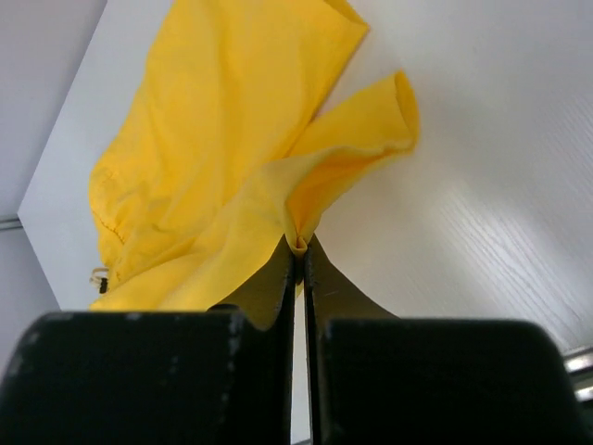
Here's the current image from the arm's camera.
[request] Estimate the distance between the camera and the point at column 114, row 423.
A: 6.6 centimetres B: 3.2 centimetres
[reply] B
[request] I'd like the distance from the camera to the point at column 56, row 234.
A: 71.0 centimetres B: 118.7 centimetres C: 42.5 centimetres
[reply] A
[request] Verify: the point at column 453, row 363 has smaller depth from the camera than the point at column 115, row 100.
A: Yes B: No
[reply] A
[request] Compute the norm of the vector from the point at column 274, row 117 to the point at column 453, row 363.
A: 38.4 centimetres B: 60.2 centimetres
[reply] A
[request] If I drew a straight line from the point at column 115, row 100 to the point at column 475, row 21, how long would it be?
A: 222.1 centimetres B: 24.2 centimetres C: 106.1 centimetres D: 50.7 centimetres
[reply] D
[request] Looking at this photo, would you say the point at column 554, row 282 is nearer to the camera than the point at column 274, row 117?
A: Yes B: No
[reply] A
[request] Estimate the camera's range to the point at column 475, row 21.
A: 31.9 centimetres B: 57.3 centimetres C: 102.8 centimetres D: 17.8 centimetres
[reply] A
